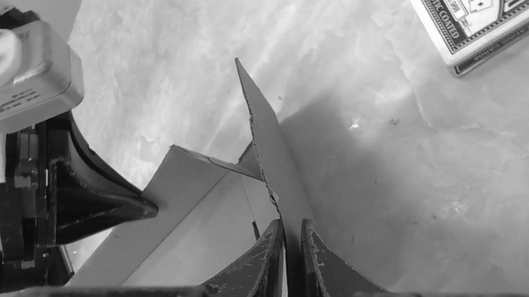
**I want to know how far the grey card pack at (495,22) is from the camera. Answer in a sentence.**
The grey card pack at (495,22) sits 6.6 inches from the camera.

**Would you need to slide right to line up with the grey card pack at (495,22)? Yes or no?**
Yes.

